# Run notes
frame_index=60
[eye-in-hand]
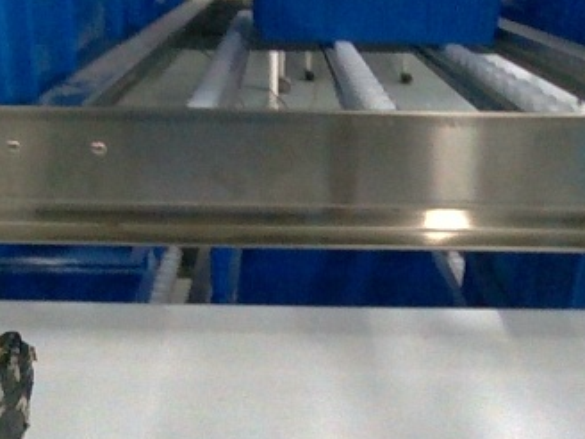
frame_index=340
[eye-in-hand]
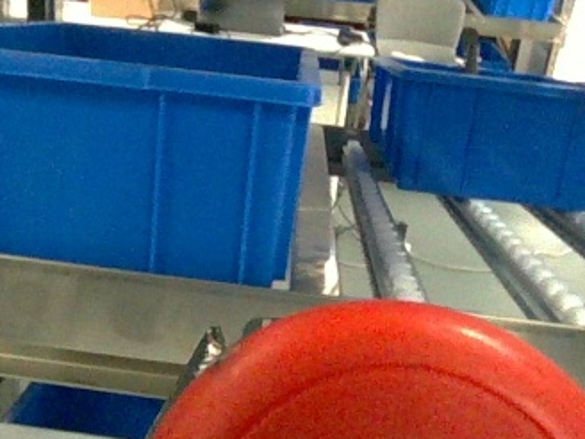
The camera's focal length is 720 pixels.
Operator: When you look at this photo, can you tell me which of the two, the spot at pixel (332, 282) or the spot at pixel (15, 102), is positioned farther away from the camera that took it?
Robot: The spot at pixel (332, 282)
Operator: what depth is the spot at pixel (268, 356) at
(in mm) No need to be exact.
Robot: 71 mm
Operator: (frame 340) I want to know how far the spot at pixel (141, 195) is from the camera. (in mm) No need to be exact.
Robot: 513 mm
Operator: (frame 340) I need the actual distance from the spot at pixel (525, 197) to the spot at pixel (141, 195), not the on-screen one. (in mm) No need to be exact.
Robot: 655 mm
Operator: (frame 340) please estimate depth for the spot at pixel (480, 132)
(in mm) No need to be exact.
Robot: 975 mm
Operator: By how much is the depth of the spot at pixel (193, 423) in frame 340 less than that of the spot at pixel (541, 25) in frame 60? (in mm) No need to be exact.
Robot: 920 mm
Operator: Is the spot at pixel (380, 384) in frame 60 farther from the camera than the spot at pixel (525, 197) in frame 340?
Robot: No
